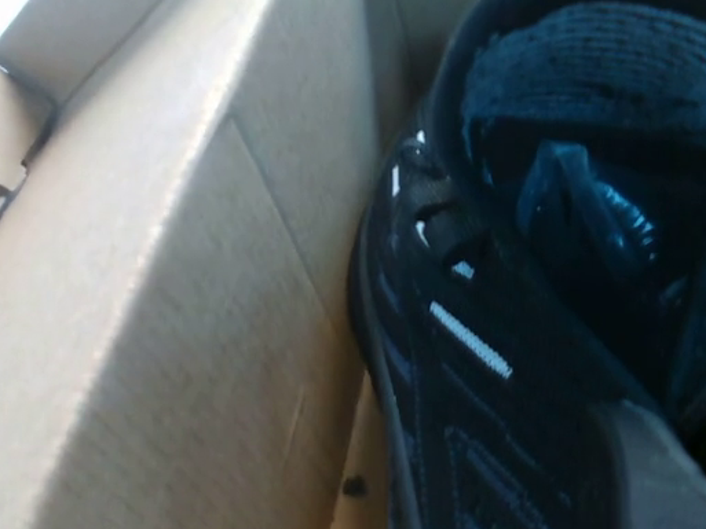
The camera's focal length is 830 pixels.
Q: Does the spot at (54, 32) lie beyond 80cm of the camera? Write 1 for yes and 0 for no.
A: 0
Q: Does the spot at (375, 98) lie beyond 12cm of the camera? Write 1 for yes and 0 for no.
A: 1
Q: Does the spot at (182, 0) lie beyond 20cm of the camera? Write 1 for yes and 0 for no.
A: 1
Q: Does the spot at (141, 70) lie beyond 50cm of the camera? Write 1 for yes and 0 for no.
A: 0
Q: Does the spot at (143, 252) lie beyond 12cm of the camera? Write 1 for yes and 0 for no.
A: 1
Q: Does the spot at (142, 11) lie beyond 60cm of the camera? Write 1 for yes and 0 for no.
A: 0
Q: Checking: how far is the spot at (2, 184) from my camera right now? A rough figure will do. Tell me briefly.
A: Somewhere near 37cm.
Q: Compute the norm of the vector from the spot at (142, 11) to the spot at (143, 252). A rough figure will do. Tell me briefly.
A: roughly 21cm
